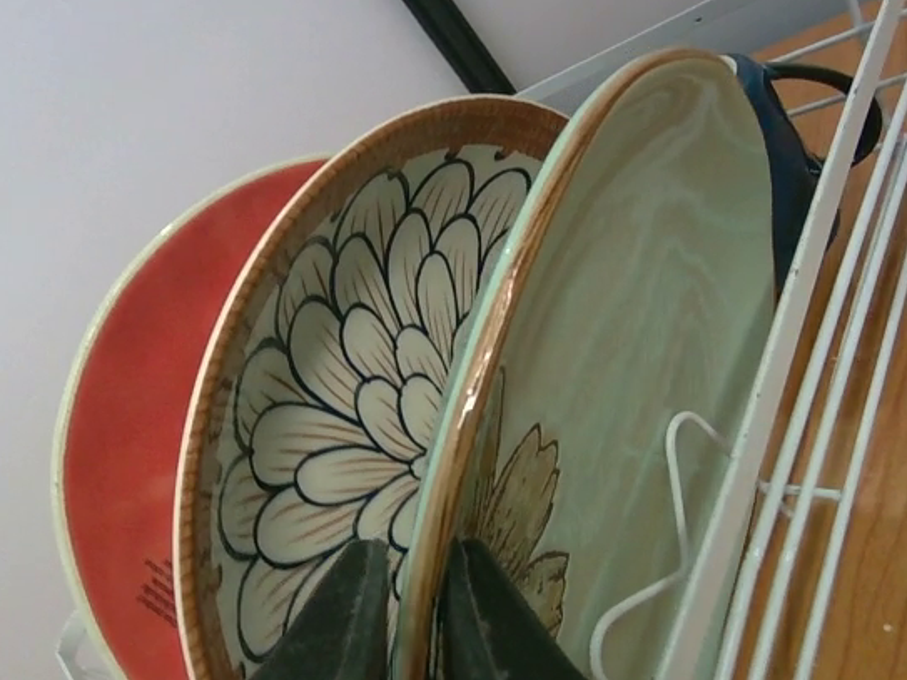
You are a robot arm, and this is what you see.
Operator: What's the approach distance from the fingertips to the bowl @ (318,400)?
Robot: Approximately 0.07 meters
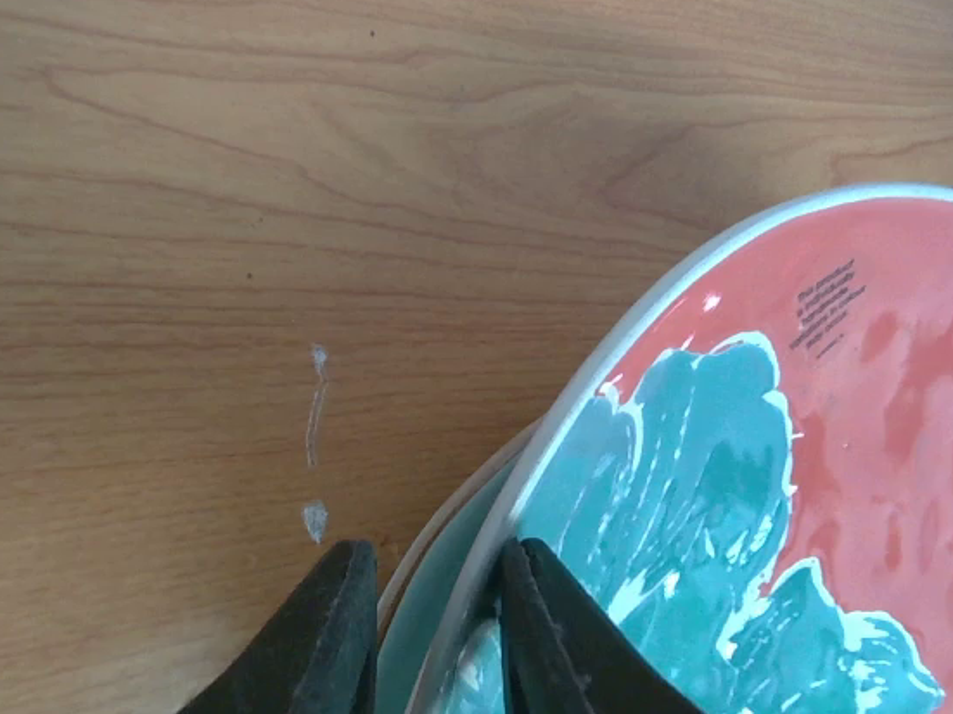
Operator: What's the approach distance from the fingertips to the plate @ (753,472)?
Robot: Approximately 0.04 meters
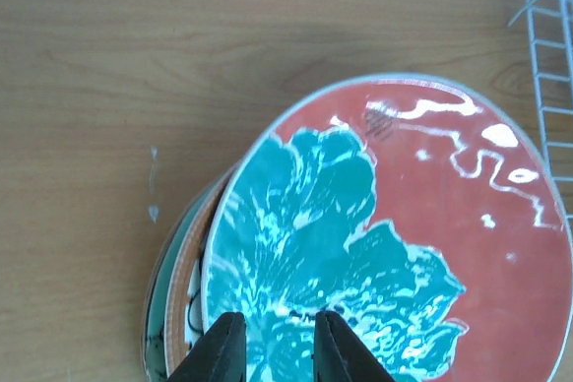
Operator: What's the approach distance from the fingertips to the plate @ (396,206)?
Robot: Approximately 0.12 meters
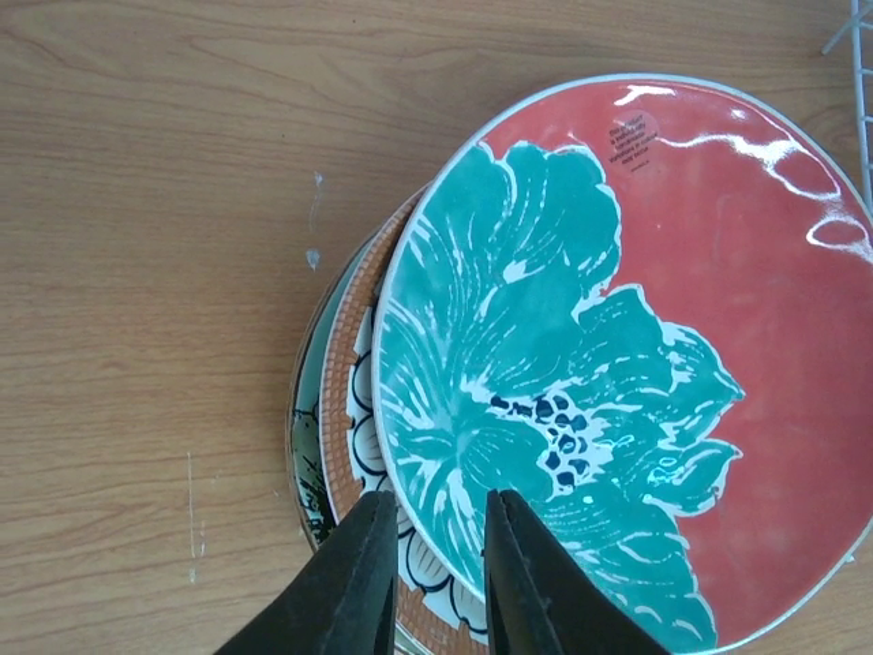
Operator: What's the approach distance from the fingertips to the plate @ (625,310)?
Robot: Approximately 0.12 meters
